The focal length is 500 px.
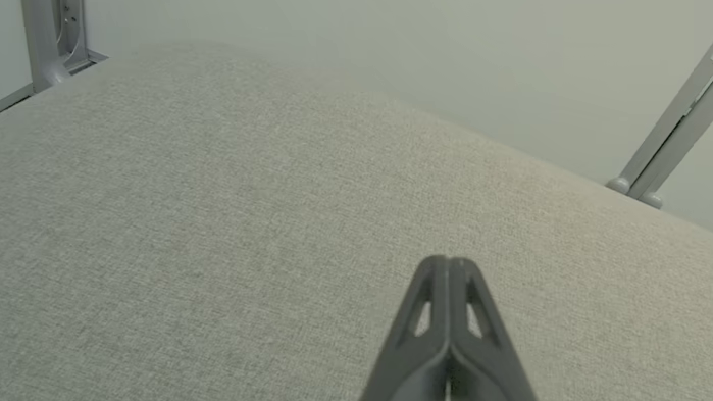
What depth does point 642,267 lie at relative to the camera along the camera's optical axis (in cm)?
37.1

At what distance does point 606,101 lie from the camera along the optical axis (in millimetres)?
771

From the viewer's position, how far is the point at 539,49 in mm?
764

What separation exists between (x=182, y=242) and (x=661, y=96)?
75.9cm

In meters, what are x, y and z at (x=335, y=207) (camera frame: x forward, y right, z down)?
(0.336, -0.013, 0.005)

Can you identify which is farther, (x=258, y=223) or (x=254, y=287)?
(x=258, y=223)

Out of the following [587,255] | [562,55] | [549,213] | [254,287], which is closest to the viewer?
[254,287]

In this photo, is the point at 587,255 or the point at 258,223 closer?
the point at 258,223

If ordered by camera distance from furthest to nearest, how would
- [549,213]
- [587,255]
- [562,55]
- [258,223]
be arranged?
1. [562,55]
2. [549,213]
3. [587,255]
4. [258,223]

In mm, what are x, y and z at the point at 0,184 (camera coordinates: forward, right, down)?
(300, -194, -8)

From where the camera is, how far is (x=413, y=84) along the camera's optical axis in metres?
0.851

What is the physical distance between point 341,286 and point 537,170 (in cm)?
27.3

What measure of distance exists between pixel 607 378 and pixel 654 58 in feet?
2.060

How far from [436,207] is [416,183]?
30 millimetres

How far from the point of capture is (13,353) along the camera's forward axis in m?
0.224

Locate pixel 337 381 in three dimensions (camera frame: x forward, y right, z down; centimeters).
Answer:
(24.0, -0.9, 8.8)

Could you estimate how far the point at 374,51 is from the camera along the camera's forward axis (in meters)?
0.843

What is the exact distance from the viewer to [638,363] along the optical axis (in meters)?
0.286

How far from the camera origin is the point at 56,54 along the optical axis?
0.882 metres

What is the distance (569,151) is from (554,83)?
12.6 centimetres

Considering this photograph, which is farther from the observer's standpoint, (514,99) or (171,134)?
(514,99)

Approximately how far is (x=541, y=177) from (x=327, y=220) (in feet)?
0.783

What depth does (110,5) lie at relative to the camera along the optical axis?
36.72 inches
